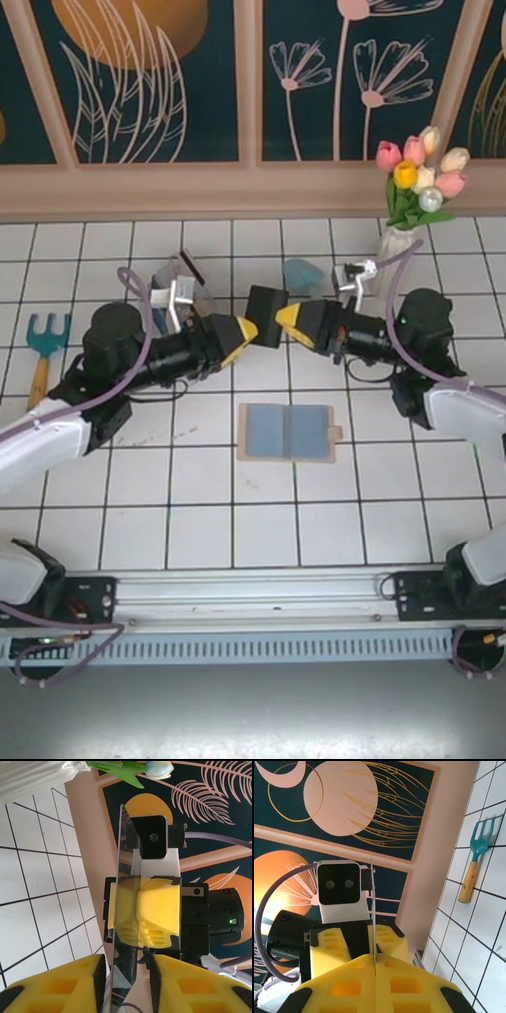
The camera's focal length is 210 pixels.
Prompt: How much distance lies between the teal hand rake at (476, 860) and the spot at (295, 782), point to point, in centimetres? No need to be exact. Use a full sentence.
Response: The direct distance between the teal hand rake at (476, 860) and the spot at (295, 782) works out to 61 cm.

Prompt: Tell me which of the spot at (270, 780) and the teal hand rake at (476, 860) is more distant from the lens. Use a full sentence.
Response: Of the spot at (270, 780) and the teal hand rake at (476, 860), the more distant from the viewpoint is the spot at (270, 780).

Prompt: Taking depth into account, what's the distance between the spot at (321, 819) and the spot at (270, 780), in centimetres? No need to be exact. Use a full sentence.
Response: The direct distance between the spot at (321, 819) and the spot at (270, 780) works out to 21 cm.

